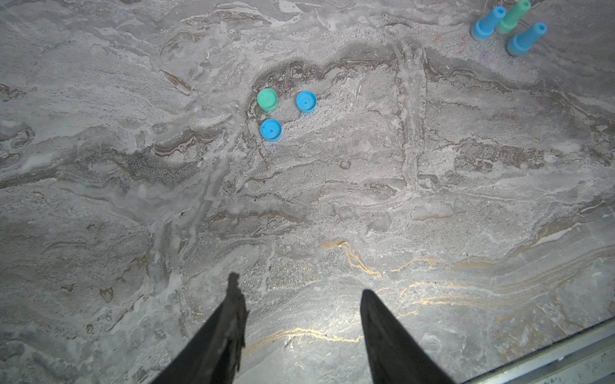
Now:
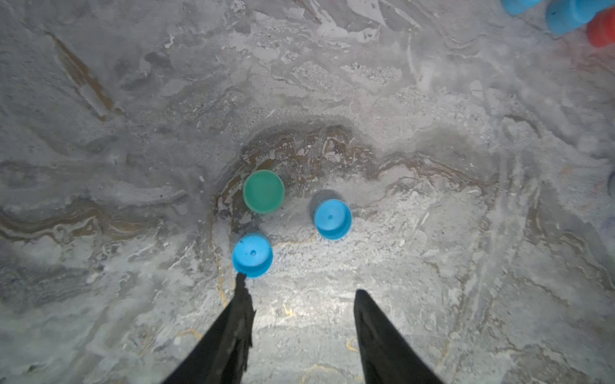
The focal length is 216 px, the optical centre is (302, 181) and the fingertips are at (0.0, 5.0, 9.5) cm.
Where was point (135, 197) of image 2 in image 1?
[209, 123]
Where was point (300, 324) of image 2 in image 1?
[308, 162]
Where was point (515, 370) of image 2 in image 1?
[461, 157]
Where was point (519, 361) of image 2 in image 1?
[460, 150]
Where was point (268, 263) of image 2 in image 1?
[281, 134]
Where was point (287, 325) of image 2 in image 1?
[301, 164]
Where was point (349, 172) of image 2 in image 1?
[308, 80]
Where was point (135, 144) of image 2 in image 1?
[204, 100]
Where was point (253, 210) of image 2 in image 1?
[264, 110]
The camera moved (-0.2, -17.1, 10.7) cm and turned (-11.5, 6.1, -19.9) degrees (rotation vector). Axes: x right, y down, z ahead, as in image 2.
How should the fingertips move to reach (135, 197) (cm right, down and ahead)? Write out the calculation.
Match in image 1: (209, 123)
Lens distortion: small
With the camera's turn undone = (209, 123) rotated by (11.5, -6.1, 19.9) degrees = (208, 31)
Parallax in y = 31 - 197 = -166 px
Pixels from centre = 31 - 181 = -150 px
Depth = (focal length * move down - pixels from centre * move ahead) / parallax = (216 * (-17.1) - (-150) * 10.7) / (-166) = (-3693.6 - (-1605)) / (-166) = -2088.6 / (-166) = 12.6 cm
Right of the camera = (x - centre x) * depth / focal length = (135 - 302) * 12.6 / 216 = -9.7 cm
Down from the camera = (y - centre y) * depth / focal length = (197 - 181) * 12.6 / 216 = 0.9 cm
Offset = (right, down, depth) - fingertips = (-9.7, 0.9, 12.6) - (0.0, 5.0, 9.5) = (-9.7, -4.1, 3.1) cm
If I closed now, would that point be between the fingertips? no
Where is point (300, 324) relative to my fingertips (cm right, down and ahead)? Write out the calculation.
Match in image 1: (308, 162)
Lens distortion: small
With the camera's turn undone = (308, 162) rotated by (11.5, -6.1, 19.9) degrees = (299, 117)
Parallax in y = 117 - 324 = -207 px
Pixels from centre = 117 - 181 = -64 px
Depth = (focal length * move down - pixels from centre * move ahead) / parallax = (216 * (-17.1) - (-64) * 10.7) / (-207) = (-3693.6 - (-684.8)) / (-207) = -3008.8 / (-207) = 14.5 cm
Right of the camera ~ -0.2 cm
Down from the camera ~ 9.1 cm
Offset = (right, down, depth) - fingertips = (-0.2, 9.1, 14.5) - (0.0, 5.0, 9.5) = (-0.2, 4.1, 5.0) cm
If I closed now, would that point be between the fingertips? no
